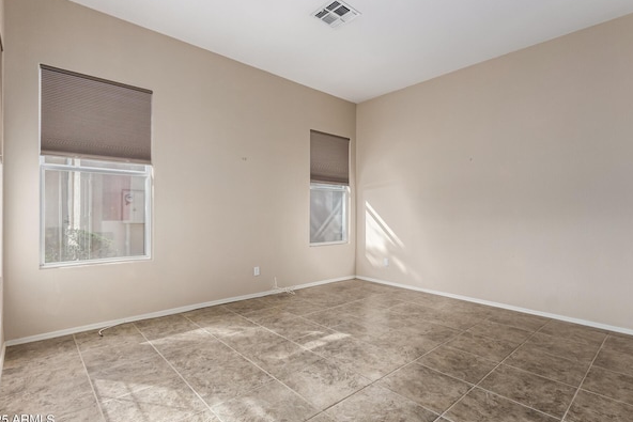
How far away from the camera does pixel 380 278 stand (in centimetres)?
559

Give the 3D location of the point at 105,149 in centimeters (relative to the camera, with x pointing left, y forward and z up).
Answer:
(216, 339, 63)

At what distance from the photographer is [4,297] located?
2895 mm

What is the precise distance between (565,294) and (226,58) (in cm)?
497

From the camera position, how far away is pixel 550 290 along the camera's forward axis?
12.4 ft

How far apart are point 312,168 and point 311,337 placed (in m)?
2.91

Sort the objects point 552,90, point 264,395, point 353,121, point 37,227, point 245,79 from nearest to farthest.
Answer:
point 264,395 → point 37,227 → point 552,90 → point 245,79 → point 353,121

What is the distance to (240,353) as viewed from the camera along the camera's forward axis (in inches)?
110

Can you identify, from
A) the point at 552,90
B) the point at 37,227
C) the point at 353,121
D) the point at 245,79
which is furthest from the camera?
the point at 353,121

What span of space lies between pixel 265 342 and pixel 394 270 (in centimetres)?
291

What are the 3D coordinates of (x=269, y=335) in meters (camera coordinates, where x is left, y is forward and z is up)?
(0.45, 3.17, -1.21)

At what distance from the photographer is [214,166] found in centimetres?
417

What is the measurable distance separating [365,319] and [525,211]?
2367mm

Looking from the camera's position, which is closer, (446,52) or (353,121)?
(446,52)

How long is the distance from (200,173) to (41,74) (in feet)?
5.55

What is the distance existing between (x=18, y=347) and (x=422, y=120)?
5.36 m

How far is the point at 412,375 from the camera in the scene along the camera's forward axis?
7.93ft

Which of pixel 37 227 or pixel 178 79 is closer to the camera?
pixel 37 227

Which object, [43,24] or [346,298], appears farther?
[346,298]

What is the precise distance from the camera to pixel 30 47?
3.01m

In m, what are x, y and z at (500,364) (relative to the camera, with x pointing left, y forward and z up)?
(-1.47, 2.59, -1.23)

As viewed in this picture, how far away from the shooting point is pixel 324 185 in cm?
561

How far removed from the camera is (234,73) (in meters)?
4.38
